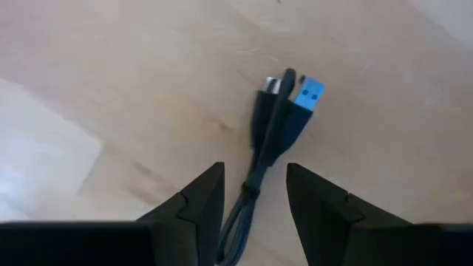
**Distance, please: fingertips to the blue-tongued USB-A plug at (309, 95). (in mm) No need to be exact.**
43

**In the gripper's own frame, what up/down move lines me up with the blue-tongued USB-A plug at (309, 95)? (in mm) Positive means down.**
-32

